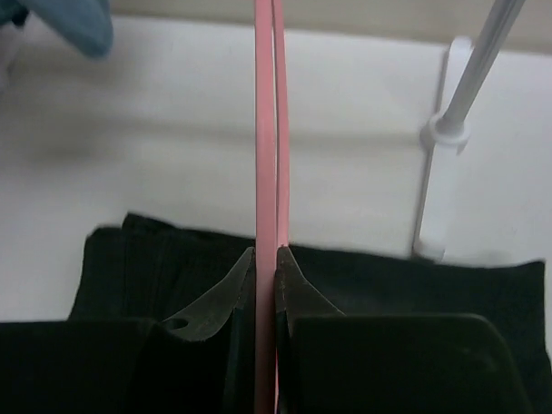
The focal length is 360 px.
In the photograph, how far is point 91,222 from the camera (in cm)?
44.3

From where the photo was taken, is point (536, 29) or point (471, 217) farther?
point (536, 29)

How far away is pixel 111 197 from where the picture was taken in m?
0.46

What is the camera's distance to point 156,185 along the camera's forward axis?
46.5 cm

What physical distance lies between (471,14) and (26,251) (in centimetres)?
69.4

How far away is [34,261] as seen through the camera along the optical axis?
0.42 meters

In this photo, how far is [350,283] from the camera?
35.2 cm

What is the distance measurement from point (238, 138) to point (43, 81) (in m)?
0.34

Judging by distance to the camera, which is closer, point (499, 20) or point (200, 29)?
point (499, 20)

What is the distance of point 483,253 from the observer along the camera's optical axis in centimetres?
40.2

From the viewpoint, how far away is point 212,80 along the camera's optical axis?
555 millimetres

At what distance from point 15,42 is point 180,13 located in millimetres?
276

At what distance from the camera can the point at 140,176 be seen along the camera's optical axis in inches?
18.63

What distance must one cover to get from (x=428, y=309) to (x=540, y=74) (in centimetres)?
44.2

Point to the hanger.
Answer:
(265, 125)

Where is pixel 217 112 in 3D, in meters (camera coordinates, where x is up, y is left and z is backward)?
(0.137, 0.085, -0.522)

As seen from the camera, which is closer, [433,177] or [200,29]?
[433,177]

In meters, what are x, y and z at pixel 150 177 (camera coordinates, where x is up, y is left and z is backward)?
(0.039, 0.164, -0.472)
